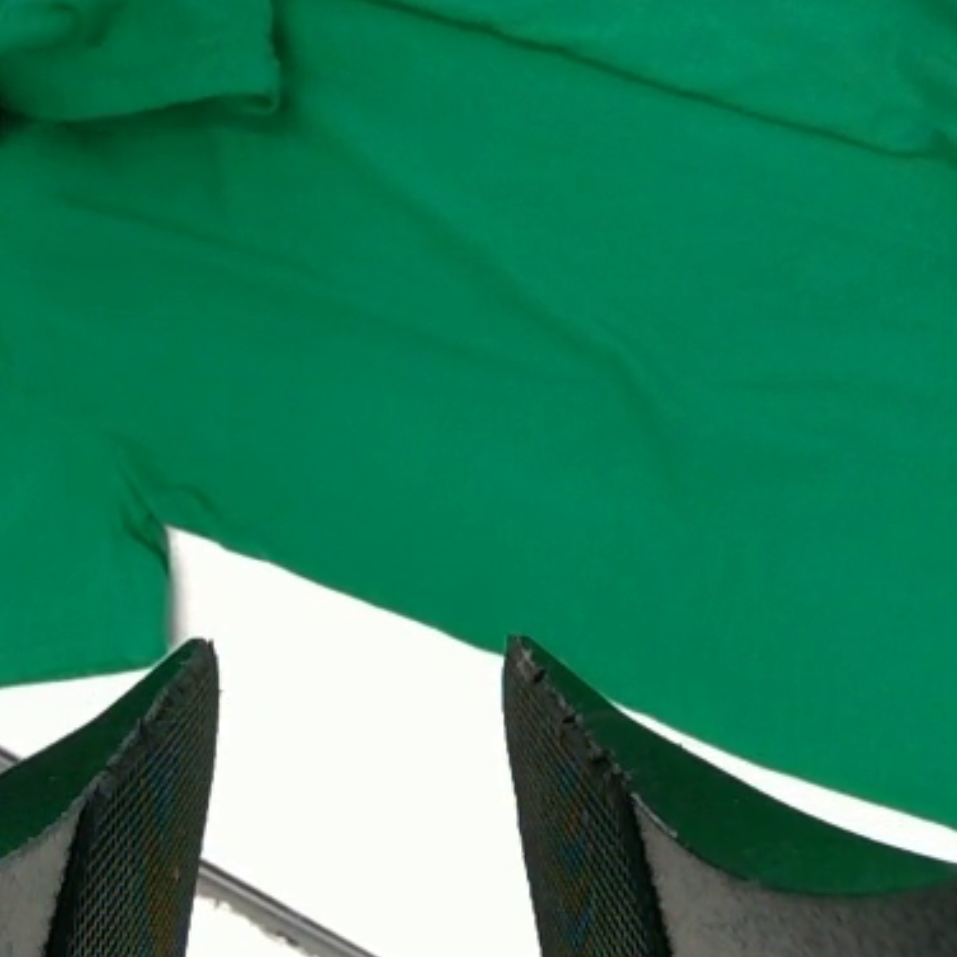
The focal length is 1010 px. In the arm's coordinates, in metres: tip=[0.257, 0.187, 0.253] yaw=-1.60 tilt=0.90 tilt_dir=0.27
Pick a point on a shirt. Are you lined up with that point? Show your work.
Shirt: pixel (556, 321)
Spot straight below the gripper: (596, 544)
Offset right in the image ≈ -0.014 m
Offset up in the image ≈ 0.083 m
Image right, in the arm's axes = (cos(yaw), sin(yaw)) = (cos(-1.60), sin(-1.60)) = (-0.029, -1.000)
Image up, in the arm's axes = (-sin(yaw), cos(yaw)) = (1.000, -0.029)
Move = offset right × image right + offset up × image up = -0.014 × (-0.029, -1.000) + 0.083 × (1.000, -0.029) = (0.083, 0.012) m
Goal = tip + move = (0.257, 0.187) + (0.083, 0.012) = (0.340, 0.199) m
Length of the move = √(0.083² + 0.012²) = 0.084 m
Lined up (within 0.02 m)? 0.084 ≥ 0.02, so no
